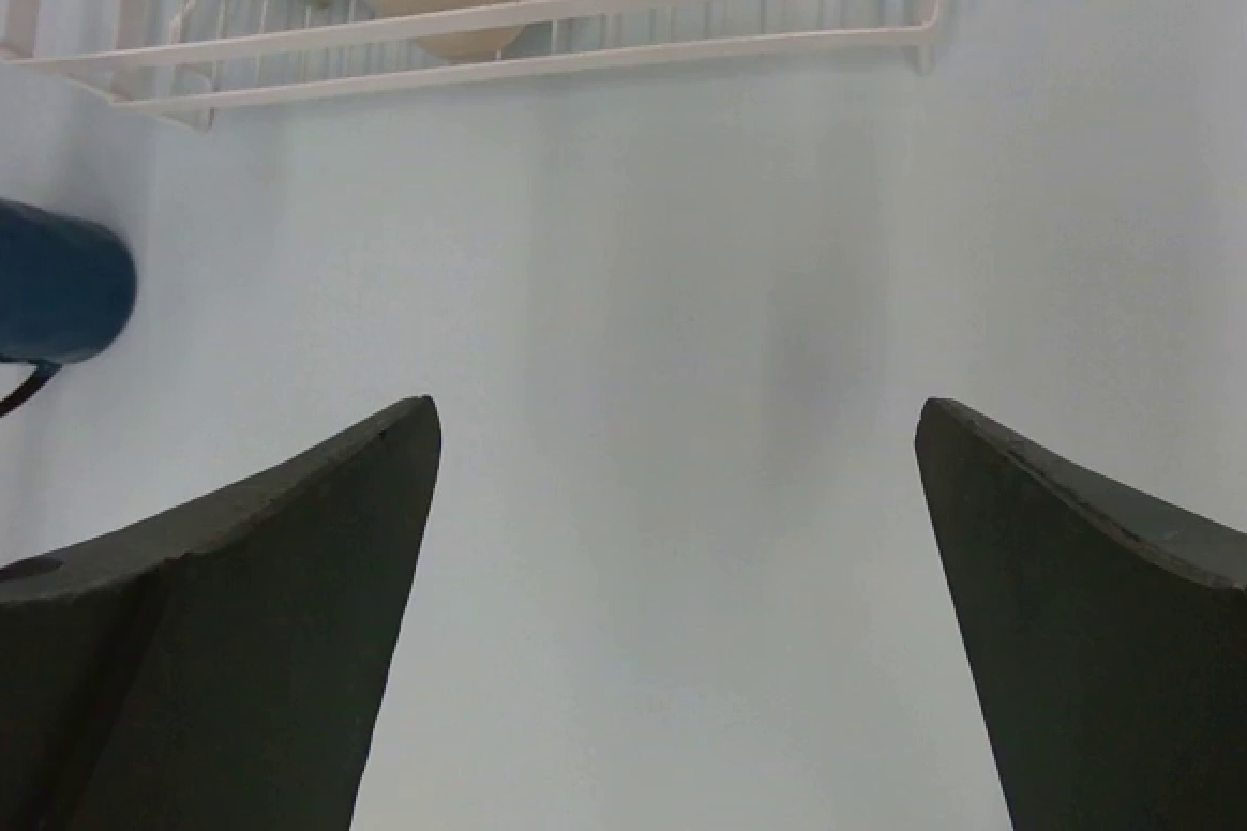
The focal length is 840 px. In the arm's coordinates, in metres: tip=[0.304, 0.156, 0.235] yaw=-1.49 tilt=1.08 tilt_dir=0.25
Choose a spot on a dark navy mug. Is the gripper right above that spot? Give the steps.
Dark navy mug: at (61, 273)
Where the gripper would land: (838, 438)
Offset right in the picture ≈ -0.382 m
Offset up in the picture ≈ 0.088 m
Picture right, in the arm's axes = (cos(yaw), sin(yaw)) = (cos(-1.49), sin(-1.49)) = (0.081, -0.997)
Picture up, in the arm's axes = (-sin(yaw), cos(yaw)) = (0.997, 0.081)
Move = offset right × picture right + offset up × picture up = -0.382 × (0.081, -0.997) + 0.088 × (0.997, 0.081) = (0.057, 0.388) m
Target = tip + move = (0.304, 0.156) + (0.057, 0.388) = (0.361, 0.544) m
Length of the move = √(0.057² + 0.388²) = 0.392 m
Lined up (within 0.02 m)? 0.392 ≥ 0.02, so no
